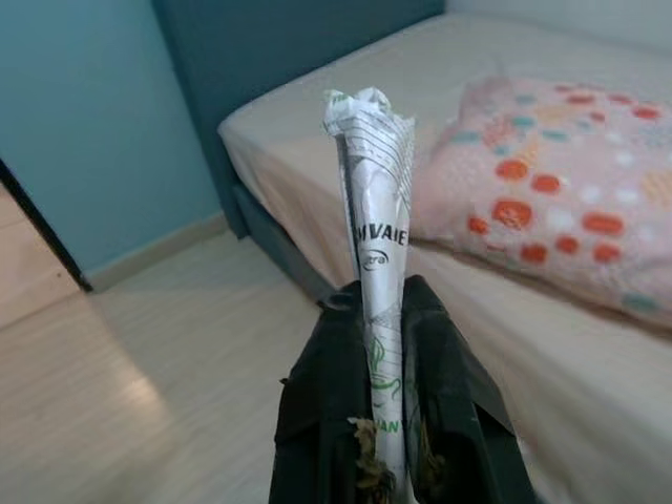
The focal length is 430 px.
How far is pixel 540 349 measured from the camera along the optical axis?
0.490m

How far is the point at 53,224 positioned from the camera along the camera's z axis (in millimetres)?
1065

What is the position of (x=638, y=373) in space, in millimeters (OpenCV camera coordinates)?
(319, 131, 448)

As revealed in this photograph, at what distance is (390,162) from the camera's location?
92 mm

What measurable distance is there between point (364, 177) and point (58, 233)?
4.025ft

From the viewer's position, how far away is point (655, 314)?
1.519ft

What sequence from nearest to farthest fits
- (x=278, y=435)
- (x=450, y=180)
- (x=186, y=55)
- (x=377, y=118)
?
(x=278, y=435), (x=377, y=118), (x=450, y=180), (x=186, y=55)

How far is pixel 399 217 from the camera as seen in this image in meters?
0.088

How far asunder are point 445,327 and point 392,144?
4.2cm

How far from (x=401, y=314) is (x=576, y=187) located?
0.494 meters

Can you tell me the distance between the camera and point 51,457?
88.4cm

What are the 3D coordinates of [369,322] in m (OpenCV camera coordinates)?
(0.006, 0.014, 0.079)

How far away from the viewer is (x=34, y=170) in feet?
3.200

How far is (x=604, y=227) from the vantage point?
1.521ft

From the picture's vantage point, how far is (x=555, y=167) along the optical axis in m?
0.510

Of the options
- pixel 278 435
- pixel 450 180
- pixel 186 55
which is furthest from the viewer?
pixel 186 55

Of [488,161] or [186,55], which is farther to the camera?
[186,55]

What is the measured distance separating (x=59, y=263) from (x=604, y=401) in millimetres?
1437

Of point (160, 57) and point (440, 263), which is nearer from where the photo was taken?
point (440, 263)

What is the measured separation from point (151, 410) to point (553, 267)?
0.856 metres

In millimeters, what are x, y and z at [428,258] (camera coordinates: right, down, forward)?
(129, 15, 598)

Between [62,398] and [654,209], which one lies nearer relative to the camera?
[654,209]

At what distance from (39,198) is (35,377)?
1.399 ft
